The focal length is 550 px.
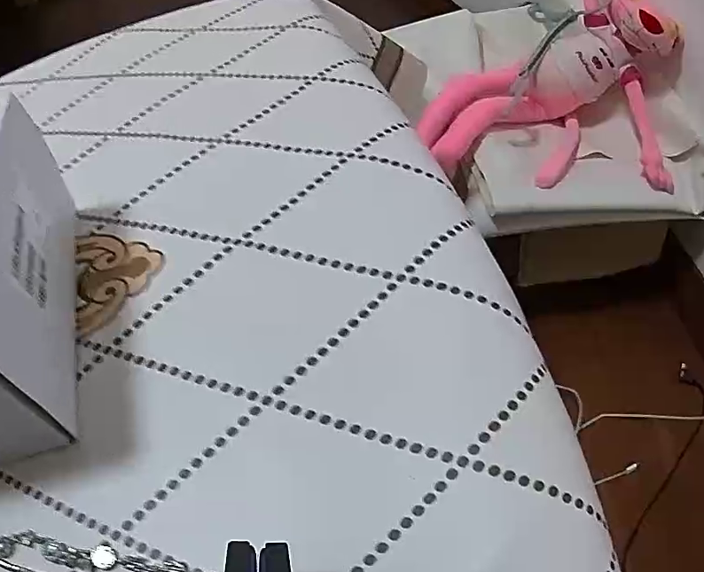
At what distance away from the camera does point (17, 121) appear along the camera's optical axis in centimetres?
17.0

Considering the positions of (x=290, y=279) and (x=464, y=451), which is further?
(x=290, y=279)

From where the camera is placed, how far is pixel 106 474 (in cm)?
15.2

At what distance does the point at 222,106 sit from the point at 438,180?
11.5 cm

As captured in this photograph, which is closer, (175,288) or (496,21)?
(175,288)

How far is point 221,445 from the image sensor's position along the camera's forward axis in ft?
0.516

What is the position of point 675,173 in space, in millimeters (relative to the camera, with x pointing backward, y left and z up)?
(-582, -398, 160)

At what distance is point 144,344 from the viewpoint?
18.1cm

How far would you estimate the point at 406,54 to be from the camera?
430 mm

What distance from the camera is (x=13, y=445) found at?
0.481 feet

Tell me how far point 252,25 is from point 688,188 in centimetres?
53.7

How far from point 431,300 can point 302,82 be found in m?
0.148

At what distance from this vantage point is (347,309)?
0.606 feet

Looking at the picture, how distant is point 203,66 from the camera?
0.958ft

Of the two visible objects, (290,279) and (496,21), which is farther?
(496,21)

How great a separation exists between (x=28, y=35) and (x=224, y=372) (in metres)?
1.842

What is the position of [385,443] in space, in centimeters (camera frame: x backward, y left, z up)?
(-15.6, -1.0, -4.6)

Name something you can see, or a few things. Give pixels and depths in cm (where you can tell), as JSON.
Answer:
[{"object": "white cloth", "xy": [304, 348], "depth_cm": 17.6}, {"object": "silver chain necklace", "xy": [90, 570]}, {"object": "pink plush toy", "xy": [570, 74], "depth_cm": 61.5}]
